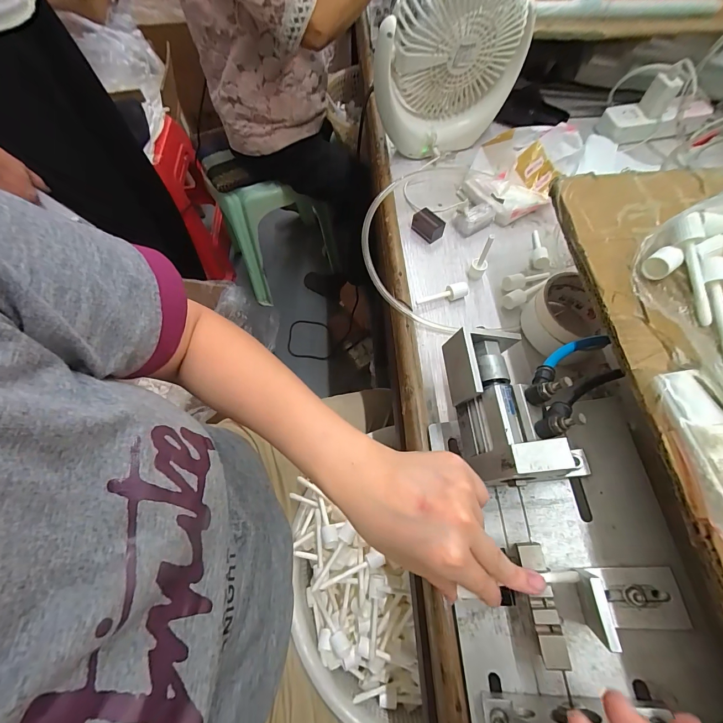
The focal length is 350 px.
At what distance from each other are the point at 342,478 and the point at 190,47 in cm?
170.9

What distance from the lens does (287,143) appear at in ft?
2.670

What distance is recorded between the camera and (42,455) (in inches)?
5.97

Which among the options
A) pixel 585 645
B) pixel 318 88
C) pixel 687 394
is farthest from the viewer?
pixel 318 88

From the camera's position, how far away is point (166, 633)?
17.9cm

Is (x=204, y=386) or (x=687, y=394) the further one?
(x=204, y=386)

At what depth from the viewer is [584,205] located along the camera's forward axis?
312mm

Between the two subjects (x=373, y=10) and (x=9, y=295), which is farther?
(x=373, y=10)

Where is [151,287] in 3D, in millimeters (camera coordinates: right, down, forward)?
(-141, -50, 236)

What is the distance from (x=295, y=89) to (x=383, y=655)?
3.297 feet

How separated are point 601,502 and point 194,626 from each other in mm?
291

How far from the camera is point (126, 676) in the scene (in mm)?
156

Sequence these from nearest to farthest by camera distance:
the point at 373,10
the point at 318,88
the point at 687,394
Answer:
the point at 687,394 → the point at 373,10 → the point at 318,88

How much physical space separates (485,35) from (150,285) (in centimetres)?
48.5

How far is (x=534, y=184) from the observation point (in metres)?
0.473

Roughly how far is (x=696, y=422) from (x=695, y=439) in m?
0.011

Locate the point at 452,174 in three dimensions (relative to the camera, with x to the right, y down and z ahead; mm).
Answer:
(132, -269, 504)

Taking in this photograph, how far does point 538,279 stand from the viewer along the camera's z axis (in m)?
0.435

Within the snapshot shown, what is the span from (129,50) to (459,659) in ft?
5.499

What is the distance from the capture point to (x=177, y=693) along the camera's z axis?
17.3 centimetres

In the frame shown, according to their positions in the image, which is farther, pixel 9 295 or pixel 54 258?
pixel 54 258

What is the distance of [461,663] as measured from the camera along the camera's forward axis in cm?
26.4

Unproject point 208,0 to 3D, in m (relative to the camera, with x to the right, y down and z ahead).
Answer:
(-0.265, -0.624, 0.604)
